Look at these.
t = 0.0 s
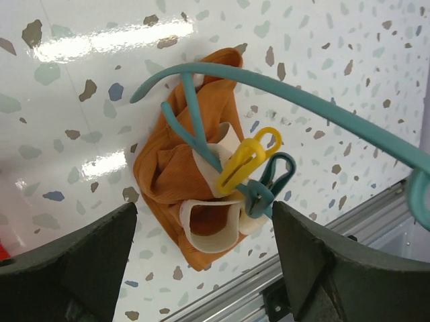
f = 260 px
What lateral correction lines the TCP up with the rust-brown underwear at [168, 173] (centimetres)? 3.4 cm to the left
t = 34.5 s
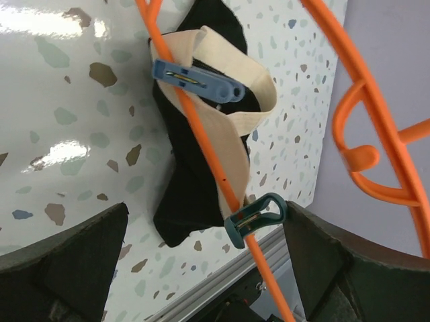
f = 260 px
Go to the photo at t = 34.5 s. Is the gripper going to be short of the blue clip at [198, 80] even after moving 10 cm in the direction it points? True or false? false
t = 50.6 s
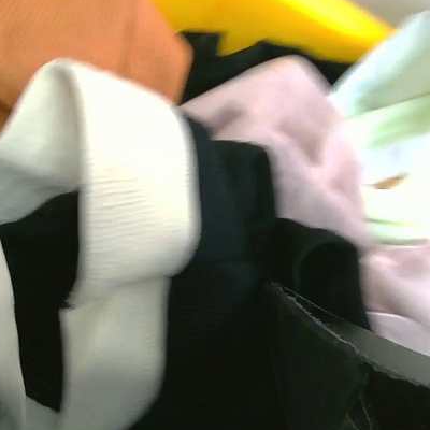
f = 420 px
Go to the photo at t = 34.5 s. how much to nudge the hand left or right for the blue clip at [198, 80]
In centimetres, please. 0.3 cm to the left
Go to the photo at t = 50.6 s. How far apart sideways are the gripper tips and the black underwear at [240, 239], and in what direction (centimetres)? 2.8 cm to the right
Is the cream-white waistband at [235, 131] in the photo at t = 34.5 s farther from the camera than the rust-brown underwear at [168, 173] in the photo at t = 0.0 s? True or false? false
